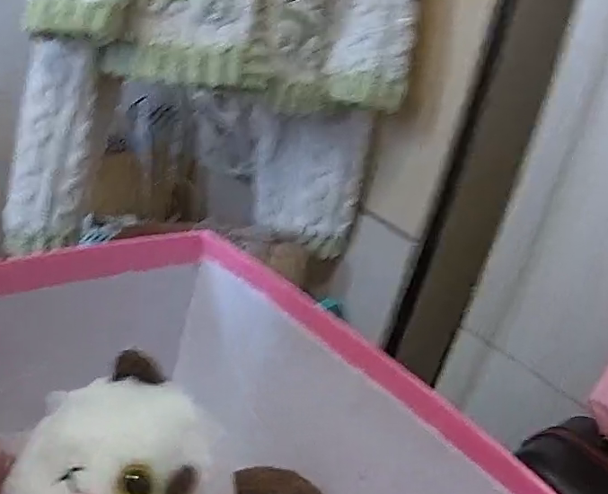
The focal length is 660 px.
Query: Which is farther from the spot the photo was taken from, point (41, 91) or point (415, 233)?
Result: point (415, 233)
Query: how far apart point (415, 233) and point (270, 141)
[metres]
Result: 0.288 m
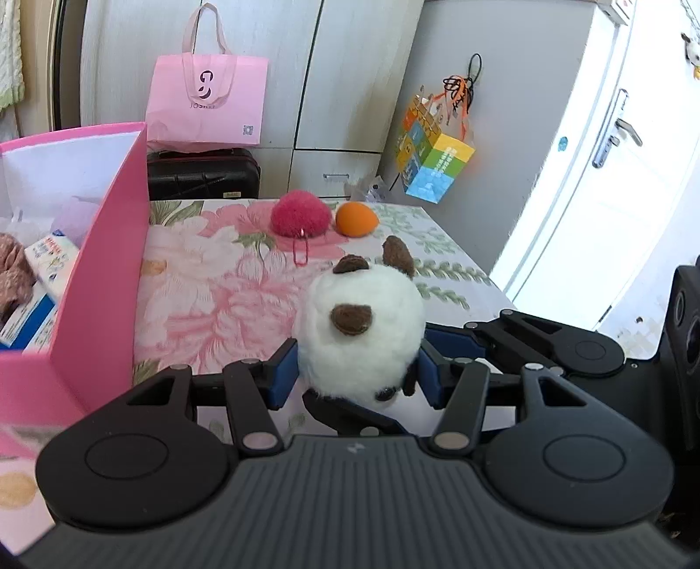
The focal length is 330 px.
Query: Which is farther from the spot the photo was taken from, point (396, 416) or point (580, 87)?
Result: point (580, 87)
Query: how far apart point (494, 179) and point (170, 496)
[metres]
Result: 0.803 m
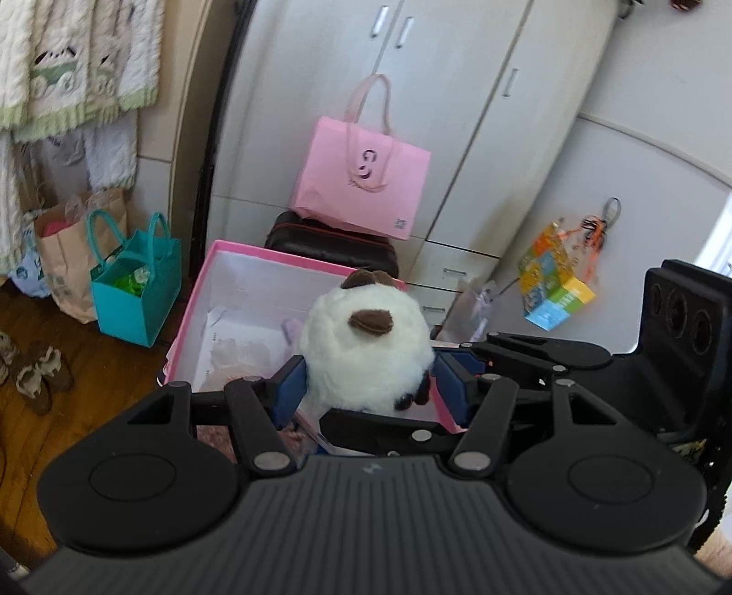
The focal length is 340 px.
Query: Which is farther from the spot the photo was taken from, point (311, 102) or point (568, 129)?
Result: point (568, 129)
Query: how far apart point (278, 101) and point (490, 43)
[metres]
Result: 0.618 m
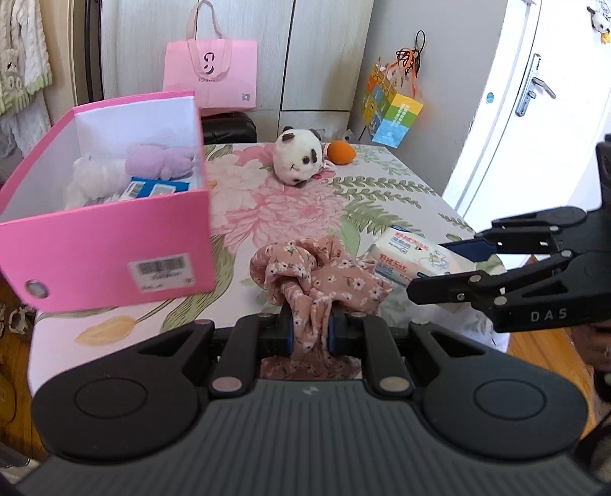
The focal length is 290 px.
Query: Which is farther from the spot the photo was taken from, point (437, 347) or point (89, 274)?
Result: point (89, 274)
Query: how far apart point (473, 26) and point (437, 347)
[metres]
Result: 0.883 m
